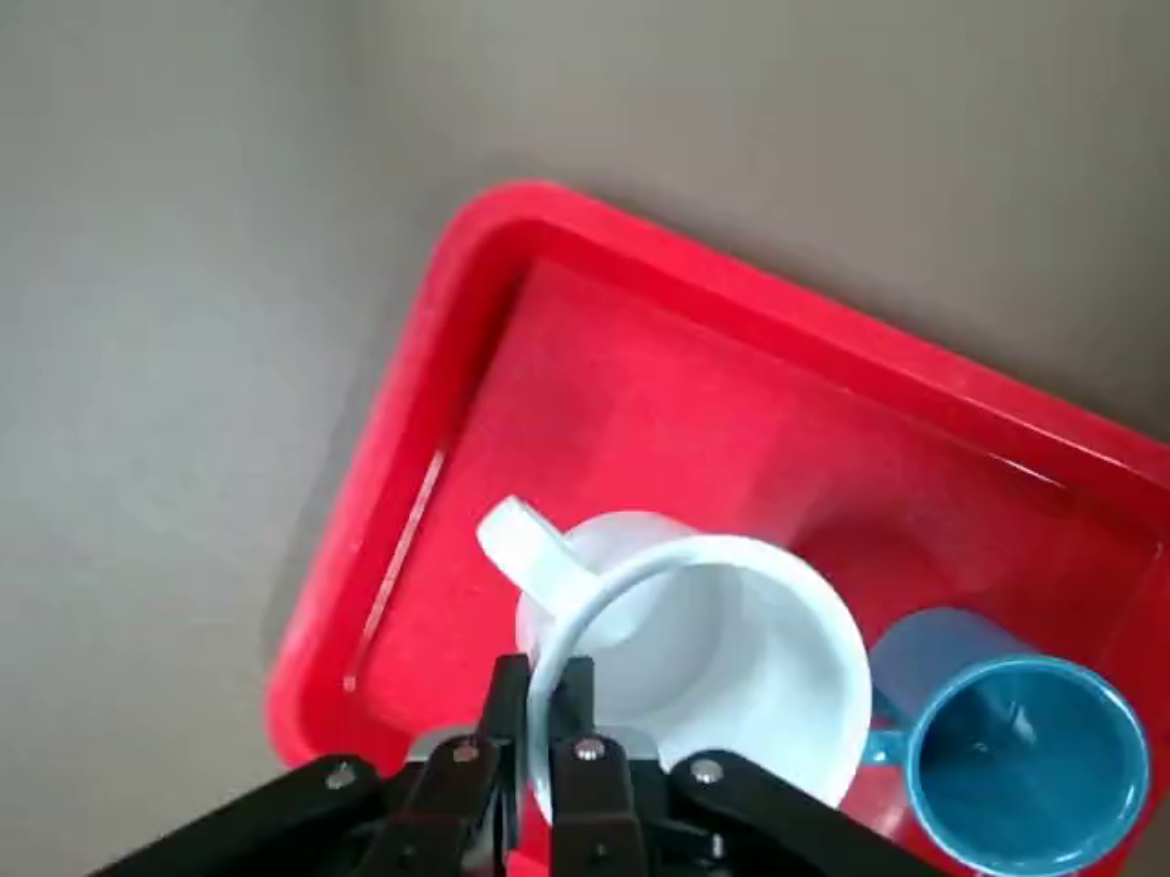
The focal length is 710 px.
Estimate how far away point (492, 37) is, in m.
0.280
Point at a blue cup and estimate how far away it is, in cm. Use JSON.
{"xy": [1021, 753], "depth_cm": 27.5}
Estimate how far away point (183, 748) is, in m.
0.323
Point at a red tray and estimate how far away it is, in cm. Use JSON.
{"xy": [591, 364], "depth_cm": 29.0}
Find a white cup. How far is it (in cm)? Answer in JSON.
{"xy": [721, 644], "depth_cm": 19.4}
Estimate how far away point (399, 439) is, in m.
0.271
